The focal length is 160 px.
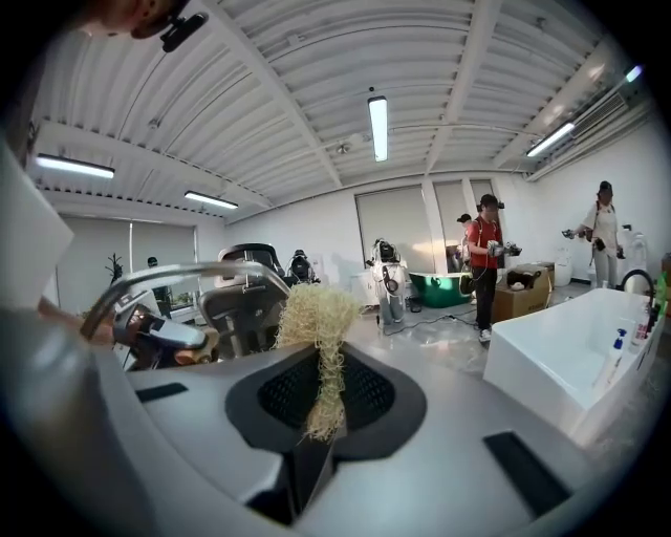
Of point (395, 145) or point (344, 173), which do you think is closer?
point (395, 145)

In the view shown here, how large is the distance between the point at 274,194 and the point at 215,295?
3.775 meters

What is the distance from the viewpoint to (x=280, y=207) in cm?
397.8

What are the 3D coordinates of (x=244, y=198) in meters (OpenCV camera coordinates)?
(-2.032, -1.499, 3.168)

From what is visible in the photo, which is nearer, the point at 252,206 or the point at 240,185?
the point at 240,185

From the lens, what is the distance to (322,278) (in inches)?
145.99

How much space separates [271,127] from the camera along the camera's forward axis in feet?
5.354

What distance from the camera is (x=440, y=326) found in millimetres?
1840

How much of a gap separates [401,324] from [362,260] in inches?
66.29

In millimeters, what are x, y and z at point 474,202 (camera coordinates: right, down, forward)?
(3099, -1366, 2688)

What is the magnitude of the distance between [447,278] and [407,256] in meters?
1.094

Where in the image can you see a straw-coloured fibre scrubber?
(318, 325)

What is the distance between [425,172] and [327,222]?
8.142ft

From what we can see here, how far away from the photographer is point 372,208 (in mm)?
3485

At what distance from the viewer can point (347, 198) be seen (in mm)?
3546

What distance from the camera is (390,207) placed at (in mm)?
3370

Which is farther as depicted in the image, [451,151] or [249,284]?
[451,151]

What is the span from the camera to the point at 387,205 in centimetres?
338.8
